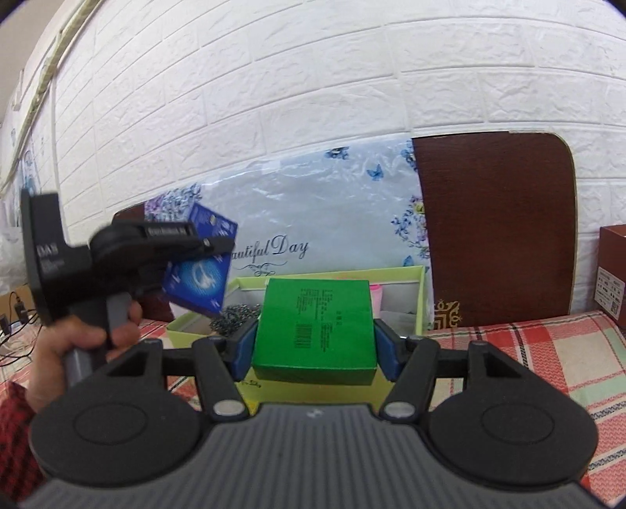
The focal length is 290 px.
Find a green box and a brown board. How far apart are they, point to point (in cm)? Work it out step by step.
Green box: at (316, 331), depth: about 12.4 cm
Brown board: at (500, 193), depth: about 28.8 cm
Difference in the image plane: about 24.4 cm
Depth difference = 28.8 - 12.4 = 16.4 cm
Distance = sqrt(difference in the image plane^2 + depth difference^2) = sqrt(24.4^2 + 16.4^2) = 29.4 cm
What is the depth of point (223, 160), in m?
0.433
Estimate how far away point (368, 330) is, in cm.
12.3
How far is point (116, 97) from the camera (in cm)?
48.4
